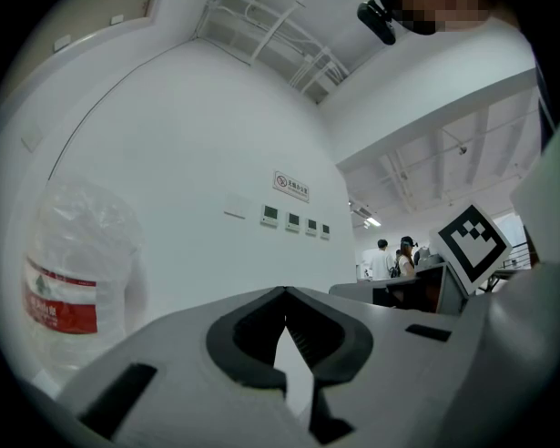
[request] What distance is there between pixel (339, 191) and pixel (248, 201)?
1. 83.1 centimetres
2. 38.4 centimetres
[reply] 1. 83.1 centimetres
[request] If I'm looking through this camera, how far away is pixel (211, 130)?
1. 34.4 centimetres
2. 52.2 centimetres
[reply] 2. 52.2 centimetres
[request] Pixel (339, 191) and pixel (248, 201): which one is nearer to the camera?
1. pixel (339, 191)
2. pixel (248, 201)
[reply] 2. pixel (248, 201)
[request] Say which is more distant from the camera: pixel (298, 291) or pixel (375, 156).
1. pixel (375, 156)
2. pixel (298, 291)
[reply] 1. pixel (375, 156)
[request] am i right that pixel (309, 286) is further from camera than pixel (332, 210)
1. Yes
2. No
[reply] 2. No
